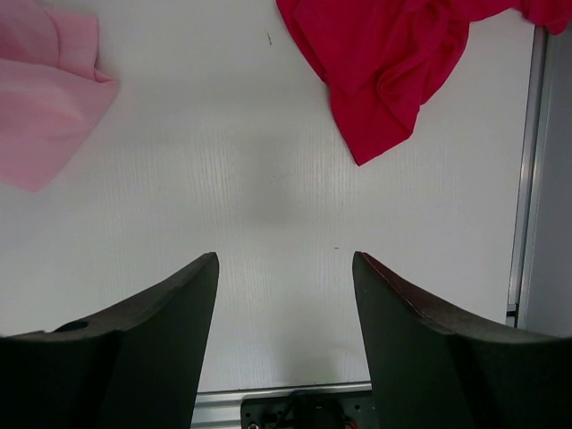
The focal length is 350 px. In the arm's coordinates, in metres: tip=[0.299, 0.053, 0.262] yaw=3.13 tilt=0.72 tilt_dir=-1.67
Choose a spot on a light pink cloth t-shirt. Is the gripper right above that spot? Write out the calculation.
Light pink cloth t-shirt: pixel (54, 94)
Spot straight below the gripper: (271, 199)
Error right in the picture ≈ -0.223 m
Error up in the picture ≈ 0.114 m
Picture right, in the arm's axes = (cos(yaw), sin(yaw)) = (cos(3.13), sin(3.13)) = (-1.000, 0.012)
Picture up, in the arm's axes = (-sin(yaw), cos(yaw)) = (-0.012, -1.000)
Move = error right * picture right + error up * picture up = -0.223 * (-1.000, 0.012) + 0.114 * (-0.012, -1.000) = (0.222, -0.117) m
Goal = tip + move = (0.299, 0.053) + (0.222, -0.117) = (0.521, -0.064) m
Length of the move = sqrt(0.222^2 + (-0.117)^2) = 0.251 m
Lined up (within 0.02 m)? 0.251 >= 0.02, so no
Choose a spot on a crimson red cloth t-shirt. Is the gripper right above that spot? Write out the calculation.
Crimson red cloth t-shirt: pixel (384, 54)
Spot straight below the gripper: (271, 199)
Error right in the picture ≈ 0.114 m
Error up in the picture ≈ 0.147 m
Picture right, in the arm's axes = (cos(yaw), sin(yaw)) = (cos(3.13), sin(3.13)) = (-1.000, 0.012)
Picture up, in the arm's axes = (-sin(yaw), cos(yaw)) = (-0.012, -1.000)
Move = error right * picture right + error up * picture up = 0.114 * (-1.000, 0.012) + 0.147 * (-0.012, -1.000) = (-0.116, -0.146) m
Goal = tip + move = (0.299, 0.053) + (-0.116, -0.146) = (0.183, -0.093) m
Length of the move = sqrt((-0.116)^2 + (-0.146)^2) = 0.186 m
Lined up (within 0.02 m)? 0.186 >= 0.02, so no
